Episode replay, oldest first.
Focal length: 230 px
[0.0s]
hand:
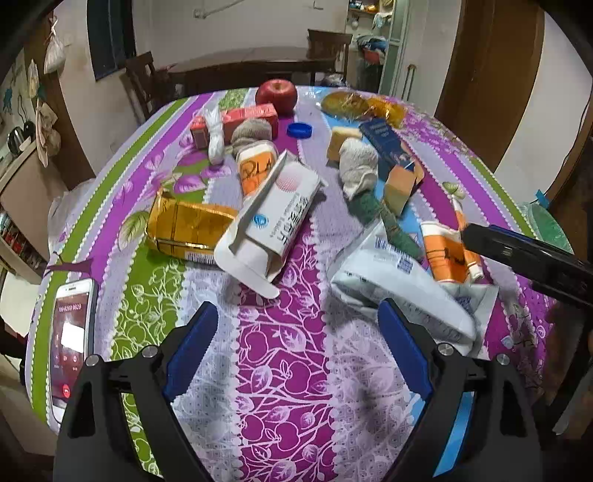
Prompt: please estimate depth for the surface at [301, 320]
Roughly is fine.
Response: It's about 16 cm away.

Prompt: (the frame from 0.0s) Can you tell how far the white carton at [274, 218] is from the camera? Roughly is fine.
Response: Somewhere near 17 cm.

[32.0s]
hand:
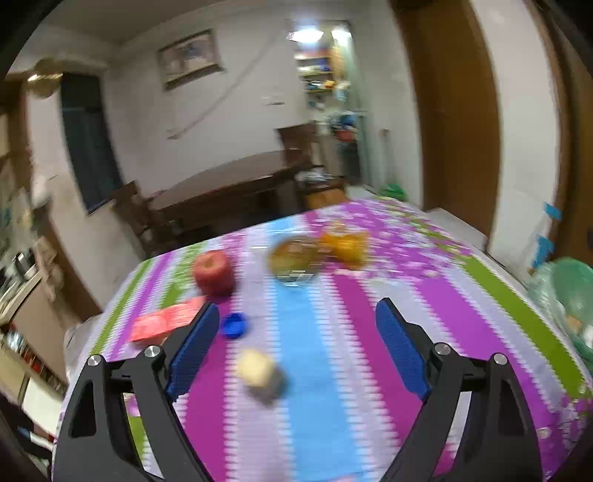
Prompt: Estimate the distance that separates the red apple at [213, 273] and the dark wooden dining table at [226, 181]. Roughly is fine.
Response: They're about 97 cm apart.

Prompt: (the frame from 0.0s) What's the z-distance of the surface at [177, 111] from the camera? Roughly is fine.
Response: I'd say 43 cm.

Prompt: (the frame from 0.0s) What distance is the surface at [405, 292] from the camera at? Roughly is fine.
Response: That's 13 cm.

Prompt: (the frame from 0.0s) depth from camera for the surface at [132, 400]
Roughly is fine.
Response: It's 11 cm away.

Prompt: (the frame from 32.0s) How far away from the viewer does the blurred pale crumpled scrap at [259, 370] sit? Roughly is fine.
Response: 18 cm from the camera.

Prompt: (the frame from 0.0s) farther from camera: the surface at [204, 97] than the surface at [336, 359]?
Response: Yep

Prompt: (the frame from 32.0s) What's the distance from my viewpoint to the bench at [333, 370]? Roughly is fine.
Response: 21 cm, roughly.

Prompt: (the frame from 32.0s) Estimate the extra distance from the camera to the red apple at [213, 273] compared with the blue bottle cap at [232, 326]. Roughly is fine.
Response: 5 cm, approximately.

